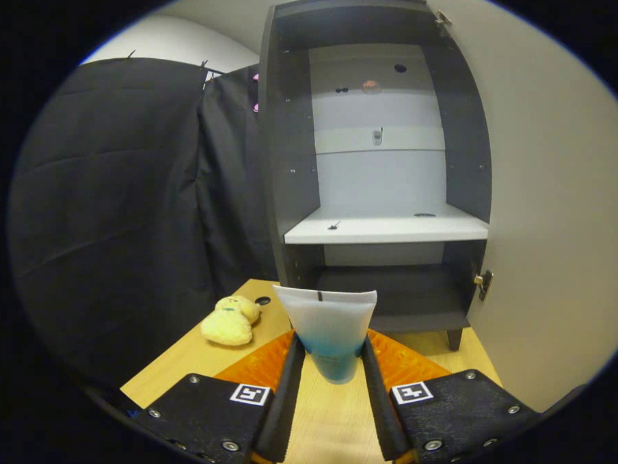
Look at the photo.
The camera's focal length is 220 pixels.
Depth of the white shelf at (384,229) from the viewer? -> 13.3 inches
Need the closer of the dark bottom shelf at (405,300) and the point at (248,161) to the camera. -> the dark bottom shelf at (405,300)
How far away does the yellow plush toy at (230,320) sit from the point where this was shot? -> 18.6 inches
